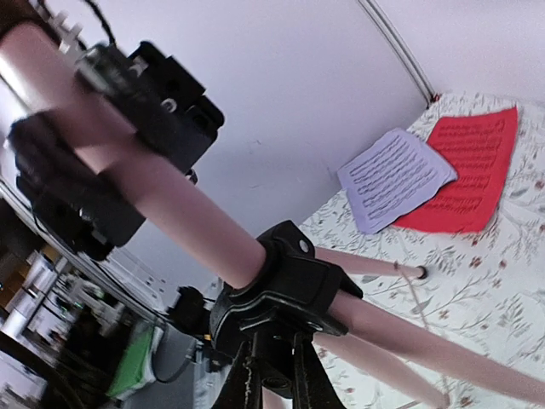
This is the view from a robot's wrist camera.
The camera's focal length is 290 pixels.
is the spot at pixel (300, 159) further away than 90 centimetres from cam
no
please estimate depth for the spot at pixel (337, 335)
8.8 centimetres
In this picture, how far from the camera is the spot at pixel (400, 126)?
71.8 centimetres
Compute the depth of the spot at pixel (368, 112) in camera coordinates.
69.2 centimetres
